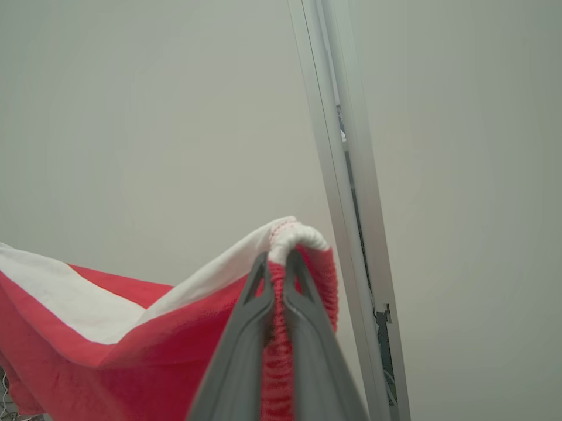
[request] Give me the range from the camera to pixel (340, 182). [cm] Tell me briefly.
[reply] Pixel (340, 182) is at a depth of 43.0 centimetres.
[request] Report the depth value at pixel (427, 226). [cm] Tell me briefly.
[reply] The distance from the camera to pixel (427, 226) is 40.2 centimetres.
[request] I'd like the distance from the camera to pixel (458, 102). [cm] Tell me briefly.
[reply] The z-distance from the camera to pixel (458, 102) is 36.5 centimetres.
